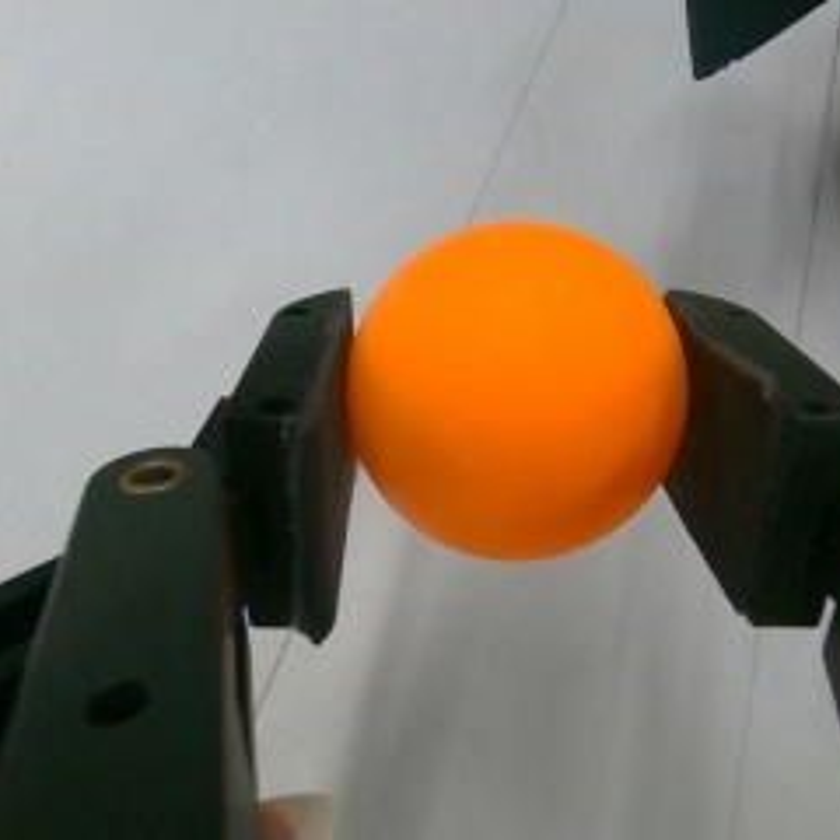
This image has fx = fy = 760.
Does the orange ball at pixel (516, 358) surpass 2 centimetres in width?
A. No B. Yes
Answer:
B
